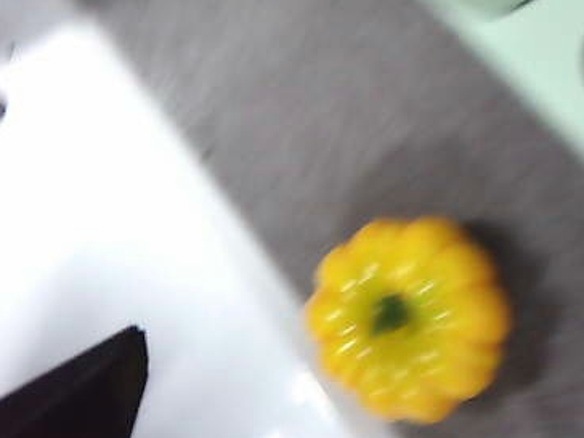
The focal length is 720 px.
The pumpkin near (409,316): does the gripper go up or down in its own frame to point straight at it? Down
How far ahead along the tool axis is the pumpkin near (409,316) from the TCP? 5.3 in
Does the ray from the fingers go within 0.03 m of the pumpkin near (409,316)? No
